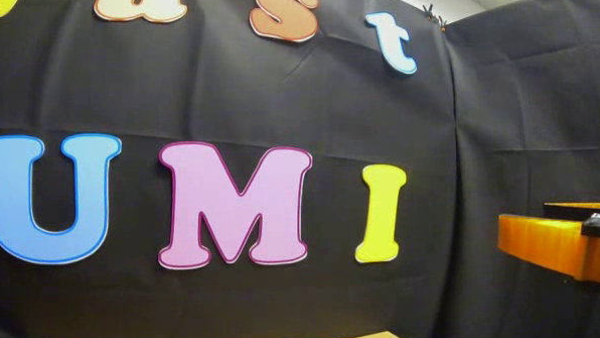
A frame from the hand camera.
**How much distance lies between the surface at (437,137) and the surface at (470,219), point to point?**
325 millimeters

**If you measured straight from the surface at (322,282) to the surface at (398,114) with a ruler, what would you get?**
587 millimeters

**Figure out the depth difference between the surface at (397,166) and the closer surface at (142,44)**
275 millimeters

**What's the as-the-crow-flies distance from the surface at (142,44) to the surface at (521,276)?**
1299 millimeters

